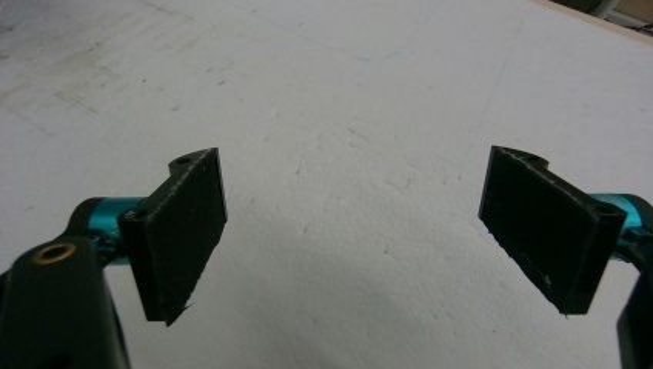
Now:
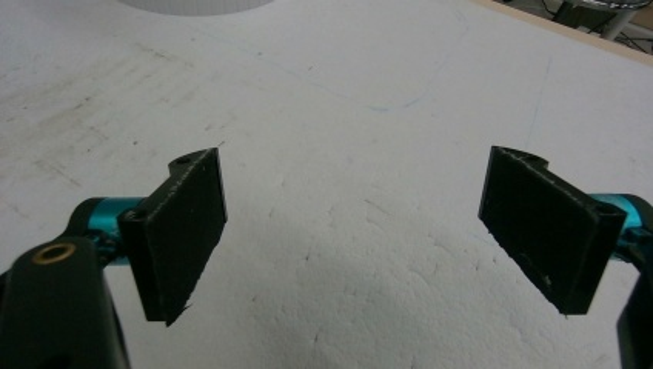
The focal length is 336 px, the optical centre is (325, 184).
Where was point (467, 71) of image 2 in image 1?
[444, 30]
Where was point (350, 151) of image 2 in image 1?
[336, 91]
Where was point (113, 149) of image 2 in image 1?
[124, 85]
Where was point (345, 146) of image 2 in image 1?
[332, 87]
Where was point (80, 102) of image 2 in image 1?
[92, 46]
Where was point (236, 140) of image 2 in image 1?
[234, 80]
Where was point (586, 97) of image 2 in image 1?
[550, 54]
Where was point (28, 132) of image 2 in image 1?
[46, 70]
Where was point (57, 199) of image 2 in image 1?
[78, 122]
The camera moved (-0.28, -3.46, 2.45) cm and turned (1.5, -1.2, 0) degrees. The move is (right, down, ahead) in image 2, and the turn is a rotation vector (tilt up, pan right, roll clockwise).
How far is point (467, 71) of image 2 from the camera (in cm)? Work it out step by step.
Match in image 1: (444, 30)
Lens distortion: small
With the camera's turn undone = (444, 30) rotated by (-1.5, 1.2, 0) degrees = (451, 39)
Shift in y = 39 − 71 = -32 px
Pixels from centre = 39 − 184 = -145 px
Depth = (focal length × move down − pixels from centre × move ahead) ÷ shift = (336 × (-3.46) − (-145) × 2.45) ÷ (-32) = (-1162.56 − (-355.25)) ÷ (-32) = -807.31 ÷ (-32) = 25.2 cm
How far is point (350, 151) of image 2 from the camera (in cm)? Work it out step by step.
Match in image 1: (336, 91)
Lens distortion: small
With the camera's turn undone = (336, 91) rotated by (-1.5, 1.2, 0) degrees = (343, 100)
Shift in y = 100 − 151 = -51 px
Pixels from centre = 100 − 184 = -84 px
Depth = (focal length × move down − pixels from centre × move ahead) ÷ shift = (336 × (-3.46) − (-84) × 2.45) ÷ (-51) = (-1162.56 − (-205.8)) ÷ (-51) = -956.76 ÷ (-51) = 18.8 cm
